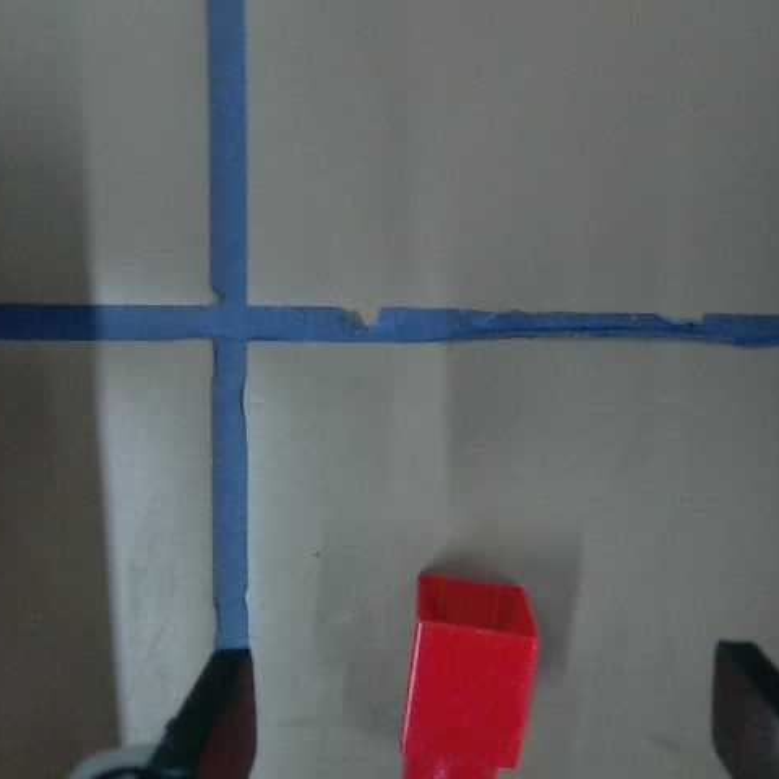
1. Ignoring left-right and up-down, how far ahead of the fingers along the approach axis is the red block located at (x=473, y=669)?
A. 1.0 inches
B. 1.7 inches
A.
